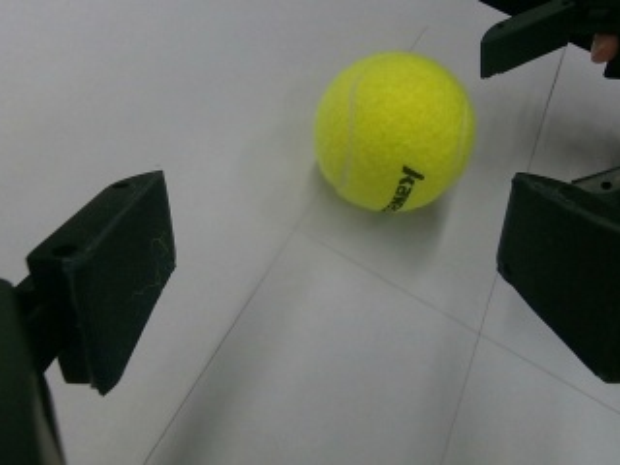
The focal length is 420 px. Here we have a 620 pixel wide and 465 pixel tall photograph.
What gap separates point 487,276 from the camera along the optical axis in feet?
0.650

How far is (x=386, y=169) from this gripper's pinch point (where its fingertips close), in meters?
0.057

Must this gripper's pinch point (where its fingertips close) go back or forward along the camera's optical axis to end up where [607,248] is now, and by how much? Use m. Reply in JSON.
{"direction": "back", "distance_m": 0.035}

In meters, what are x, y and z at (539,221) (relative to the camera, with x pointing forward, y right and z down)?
(0.088, 0.048, -0.002)

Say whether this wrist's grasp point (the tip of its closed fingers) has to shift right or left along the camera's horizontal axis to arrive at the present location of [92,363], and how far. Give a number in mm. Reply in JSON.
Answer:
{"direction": "left", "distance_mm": 43}

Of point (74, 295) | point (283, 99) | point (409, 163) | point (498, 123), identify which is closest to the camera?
point (74, 295)

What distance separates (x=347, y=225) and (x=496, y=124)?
126 mm

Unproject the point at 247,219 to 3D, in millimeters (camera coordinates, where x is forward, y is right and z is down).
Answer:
(186, -28, -6)

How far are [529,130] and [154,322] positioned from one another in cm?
23.7

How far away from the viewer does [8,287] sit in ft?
0.223

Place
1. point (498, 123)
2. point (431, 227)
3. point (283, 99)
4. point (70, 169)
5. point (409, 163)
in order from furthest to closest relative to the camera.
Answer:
point (498, 123) > point (283, 99) > point (431, 227) > point (70, 169) > point (409, 163)

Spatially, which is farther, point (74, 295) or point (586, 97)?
point (586, 97)

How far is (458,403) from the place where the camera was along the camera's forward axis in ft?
0.545

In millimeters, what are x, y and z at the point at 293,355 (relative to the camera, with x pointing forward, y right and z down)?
(162, -6, 47)

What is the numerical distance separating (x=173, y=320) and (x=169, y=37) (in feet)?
0.526

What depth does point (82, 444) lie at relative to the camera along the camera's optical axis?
13.4cm

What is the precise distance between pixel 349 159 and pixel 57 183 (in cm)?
12.2

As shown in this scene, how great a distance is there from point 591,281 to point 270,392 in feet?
0.371

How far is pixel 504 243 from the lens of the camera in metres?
0.100

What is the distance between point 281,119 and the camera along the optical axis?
0.219m

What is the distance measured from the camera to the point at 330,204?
7.84 inches

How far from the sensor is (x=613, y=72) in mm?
205

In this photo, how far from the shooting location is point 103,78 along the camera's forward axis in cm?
20.7

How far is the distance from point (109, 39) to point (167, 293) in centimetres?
14.7

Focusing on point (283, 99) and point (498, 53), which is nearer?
point (498, 53)

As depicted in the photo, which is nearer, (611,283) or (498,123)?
(611,283)

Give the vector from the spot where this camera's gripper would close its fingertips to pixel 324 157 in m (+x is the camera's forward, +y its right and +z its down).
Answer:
(0.066, 0.001, -0.026)
